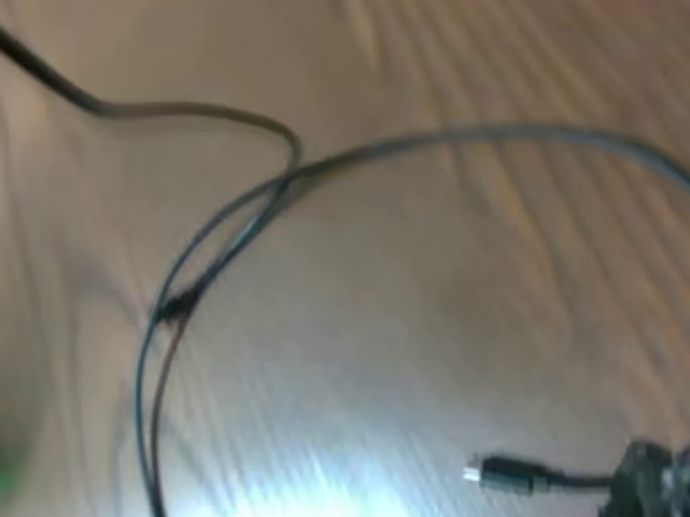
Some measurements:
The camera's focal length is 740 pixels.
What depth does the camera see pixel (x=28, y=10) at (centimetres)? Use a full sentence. In this image, the depth of pixel (x=28, y=10) is roughly 51.9 centimetres.
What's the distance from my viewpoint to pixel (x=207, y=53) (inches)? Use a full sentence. Pixel (x=207, y=53) appears at a camera distance of 17.1 inches.
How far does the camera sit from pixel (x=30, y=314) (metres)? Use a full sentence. From where the picture was taken, pixel (x=30, y=314) is about 0.450 metres away.
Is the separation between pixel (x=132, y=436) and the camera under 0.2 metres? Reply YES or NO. NO
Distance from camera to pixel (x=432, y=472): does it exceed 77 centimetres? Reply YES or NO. NO
